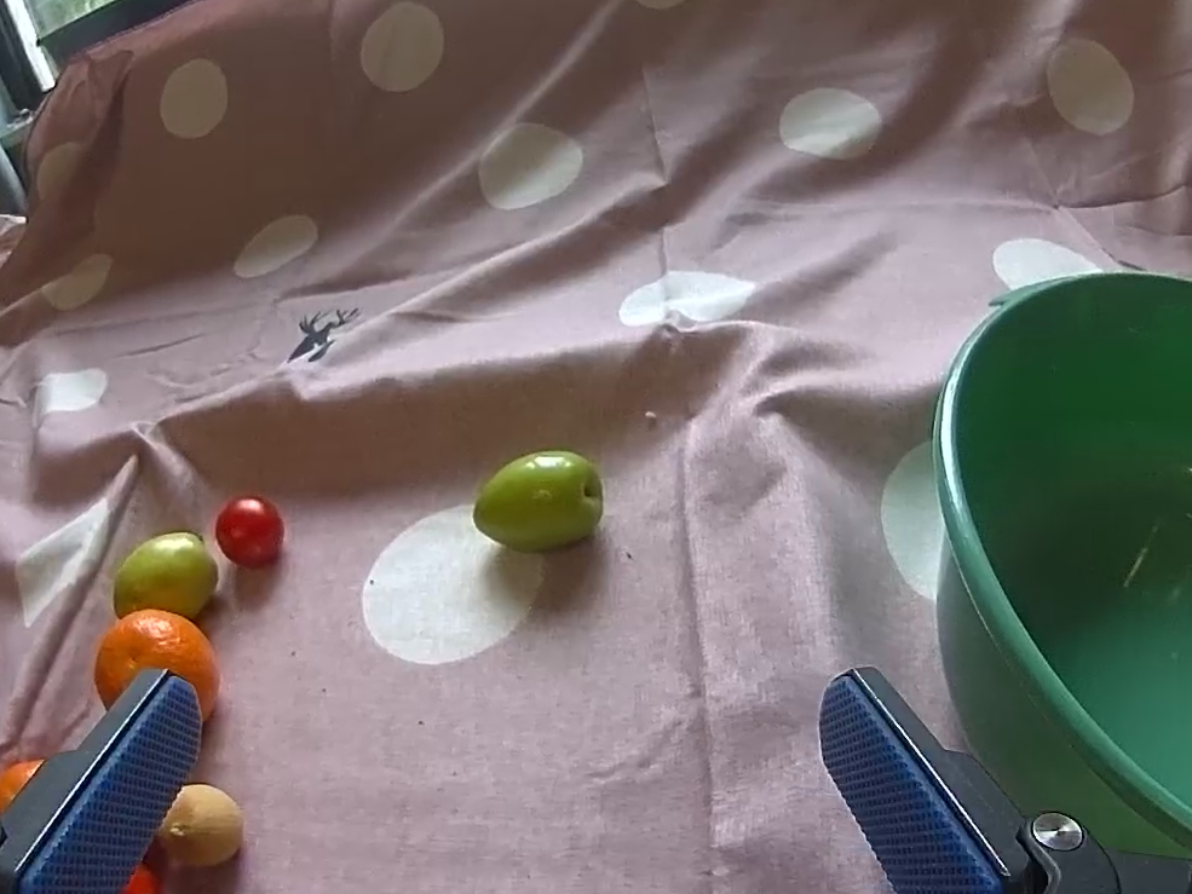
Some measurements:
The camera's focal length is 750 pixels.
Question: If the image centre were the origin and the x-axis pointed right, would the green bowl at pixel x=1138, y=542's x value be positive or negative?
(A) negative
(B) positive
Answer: B

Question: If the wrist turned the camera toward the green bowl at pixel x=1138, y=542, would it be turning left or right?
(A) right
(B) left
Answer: A

